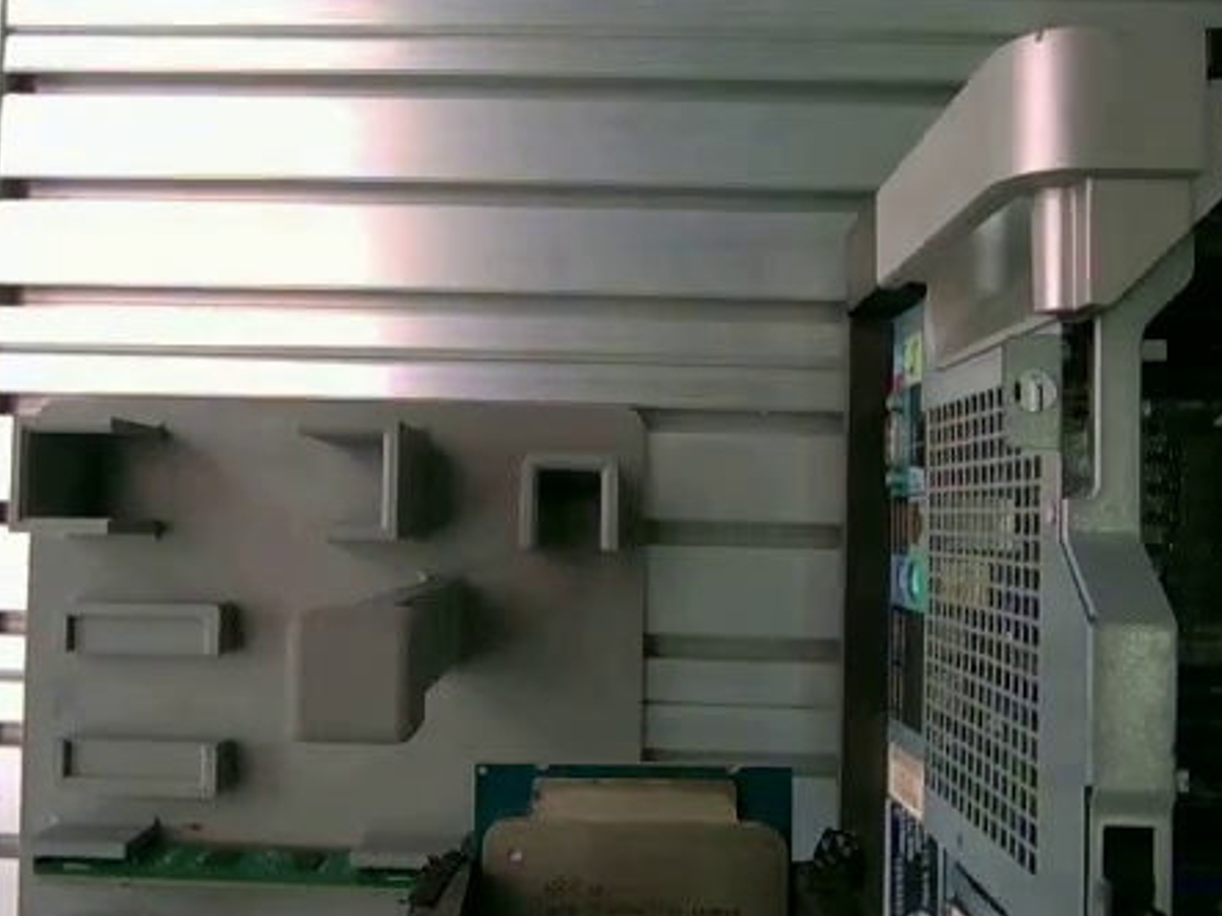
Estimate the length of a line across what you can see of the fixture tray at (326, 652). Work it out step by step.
Physical span: about 21.9 cm
Opposite edges: (23, 698), (644, 698)
Span in the image = 644 - 23 = 621 px
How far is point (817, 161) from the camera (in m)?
0.386
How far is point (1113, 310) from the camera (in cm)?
22.8
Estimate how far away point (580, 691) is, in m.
0.378
